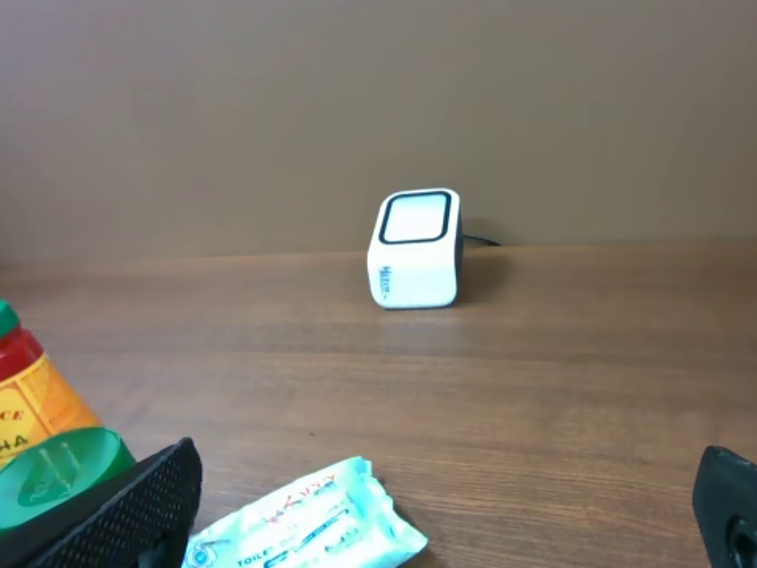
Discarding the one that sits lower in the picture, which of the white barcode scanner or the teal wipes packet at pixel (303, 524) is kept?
The white barcode scanner
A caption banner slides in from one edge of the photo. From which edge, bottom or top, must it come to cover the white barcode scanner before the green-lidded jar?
Top
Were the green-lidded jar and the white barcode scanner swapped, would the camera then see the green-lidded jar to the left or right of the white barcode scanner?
Right
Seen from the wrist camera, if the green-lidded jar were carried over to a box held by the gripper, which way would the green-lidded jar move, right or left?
Right
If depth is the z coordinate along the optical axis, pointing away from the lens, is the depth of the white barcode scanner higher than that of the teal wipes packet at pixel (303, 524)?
Yes
